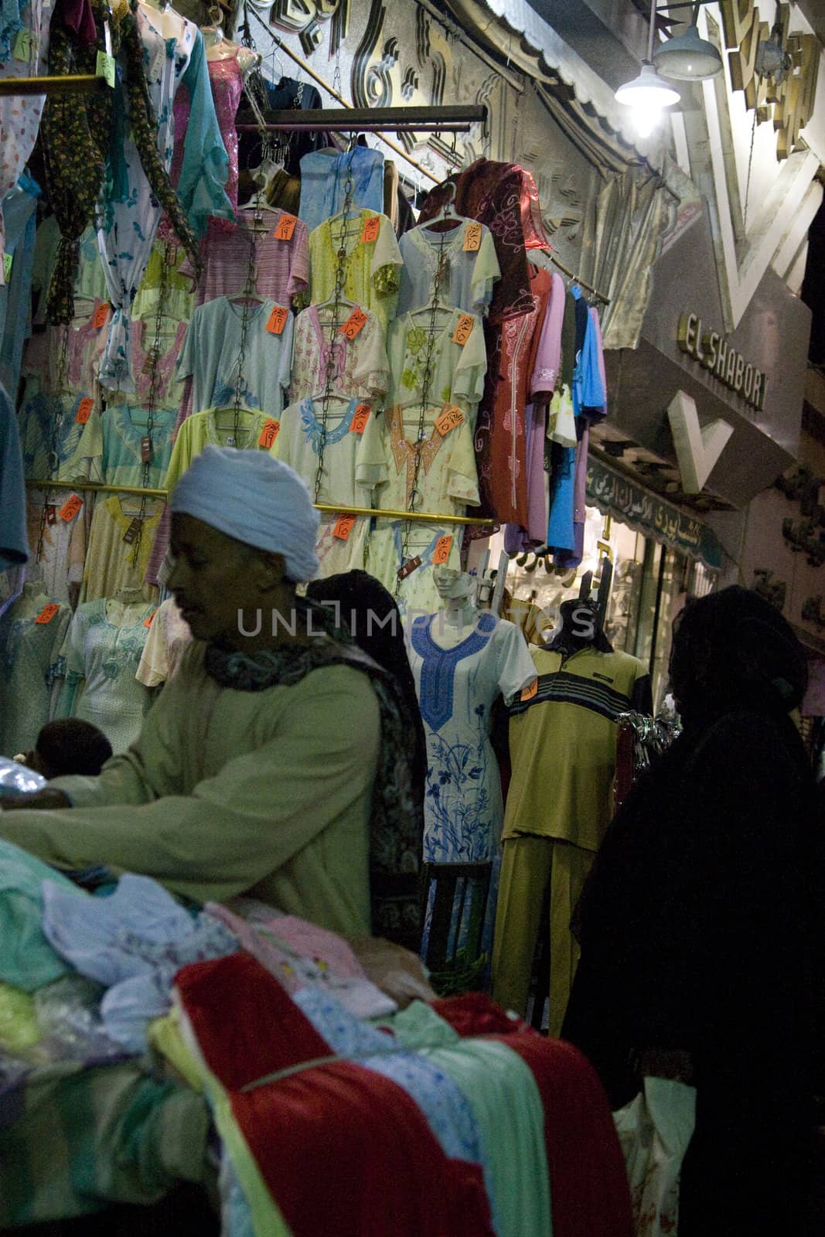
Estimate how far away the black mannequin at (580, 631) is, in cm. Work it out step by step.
Edges: (546, 645), (611, 646)
Actual size: about 26.5 cm
Size in the image = sqrt((611 - 546)^2 + (646 - 645)^2) = 65 px
Focal length: about 1430 px
Depth = focal length * actual size / size in the image = 1430 * 26.5 / 65 = 583.0 cm
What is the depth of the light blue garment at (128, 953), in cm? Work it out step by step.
Edges: (45, 886), (172, 1001)
Actual size: about 24.2 cm
Size in the image = sqrt((172 - 45)^2 + (1001 - 886)^2) = 171 px
Depth = focal length * actual size / size in the image = 1430 * 24.2 / 171 = 202.4 cm
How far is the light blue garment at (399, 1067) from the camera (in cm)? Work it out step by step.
Edges: (298, 990), (482, 1158)
Actual size: about 36.8 cm
Size in the image = sqrt((482 - 298)^2 + (1158 - 990)^2) = 249 px
Depth = focal length * actual size / size in the image = 1430 * 36.8 / 249 = 211.3 cm
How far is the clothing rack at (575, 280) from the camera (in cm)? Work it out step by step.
Edges: (533, 248), (607, 306)
Actual size: about 40.4 cm
Size in the image = sqrt((607 - 533)^2 + (306 - 248)^2) = 94 px
Depth = focal length * actual size / size in the image = 1430 * 40.4 / 94 = 614.6 cm
